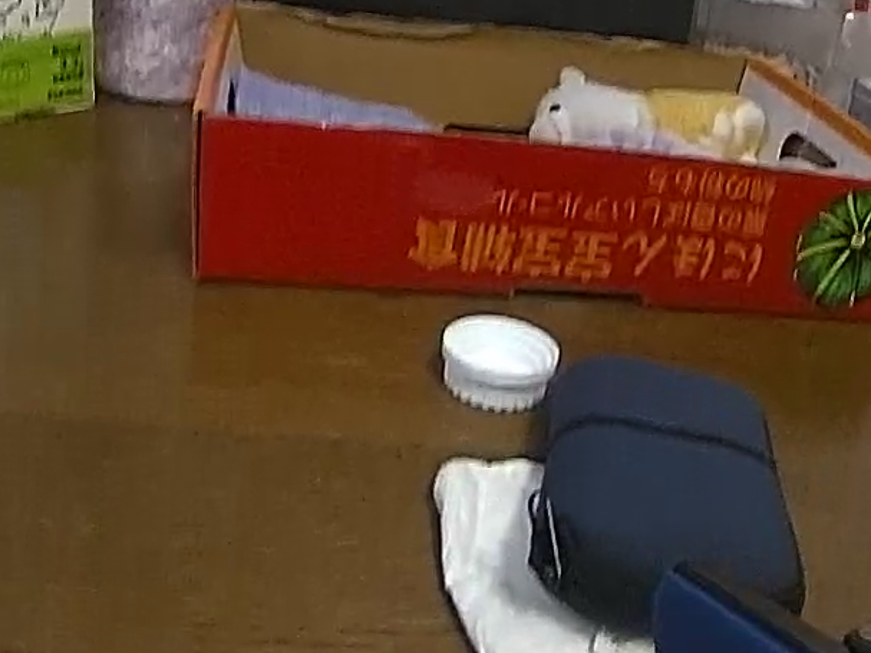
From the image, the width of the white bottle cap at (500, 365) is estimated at 40 mm.
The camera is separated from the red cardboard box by 406 mm.
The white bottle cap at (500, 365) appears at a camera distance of 360 mm.
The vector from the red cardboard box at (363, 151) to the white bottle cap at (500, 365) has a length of 101 mm.
